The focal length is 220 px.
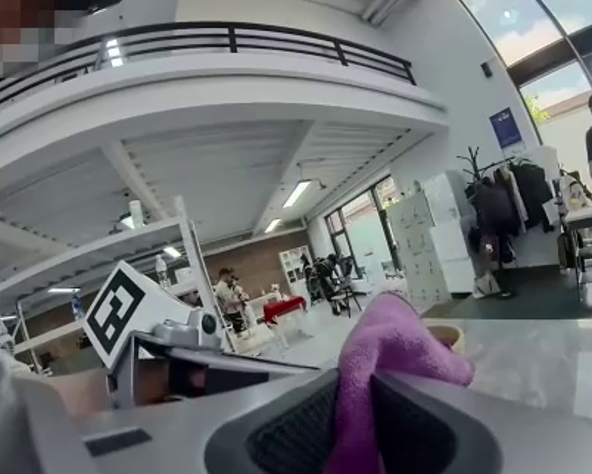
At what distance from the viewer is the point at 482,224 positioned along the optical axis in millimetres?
1843

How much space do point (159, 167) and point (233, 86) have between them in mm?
1507

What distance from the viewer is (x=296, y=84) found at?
191.9cm

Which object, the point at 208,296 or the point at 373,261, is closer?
the point at 208,296

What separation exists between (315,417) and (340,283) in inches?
178.55

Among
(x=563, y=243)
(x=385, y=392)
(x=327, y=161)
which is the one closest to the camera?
(x=385, y=392)

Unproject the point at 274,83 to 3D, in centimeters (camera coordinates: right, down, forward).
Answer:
(-24.7, -136.0, 185.5)

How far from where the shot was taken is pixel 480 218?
1.859 m

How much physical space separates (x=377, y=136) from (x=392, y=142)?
49.8 centimetres

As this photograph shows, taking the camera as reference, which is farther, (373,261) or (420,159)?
(373,261)

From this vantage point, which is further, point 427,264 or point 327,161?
point 327,161

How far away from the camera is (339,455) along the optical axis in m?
0.073

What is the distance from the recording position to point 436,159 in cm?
291.5

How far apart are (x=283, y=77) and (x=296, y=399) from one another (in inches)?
93.44

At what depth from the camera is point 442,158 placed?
2.809m

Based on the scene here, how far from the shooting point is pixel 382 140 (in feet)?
11.344

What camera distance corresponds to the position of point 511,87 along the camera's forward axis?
5.483ft

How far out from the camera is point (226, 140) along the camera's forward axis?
8.633ft

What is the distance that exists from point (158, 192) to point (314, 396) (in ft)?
12.343

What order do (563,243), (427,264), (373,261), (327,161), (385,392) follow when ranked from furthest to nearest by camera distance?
(373,261) → (327,161) → (427,264) → (563,243) → (385,392)

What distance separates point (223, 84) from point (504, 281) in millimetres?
3475

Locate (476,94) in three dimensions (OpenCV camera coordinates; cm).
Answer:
(223.9, -202.9, 211.5)

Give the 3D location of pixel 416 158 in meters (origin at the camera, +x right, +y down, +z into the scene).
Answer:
(1.919, -1.376, 3.274)
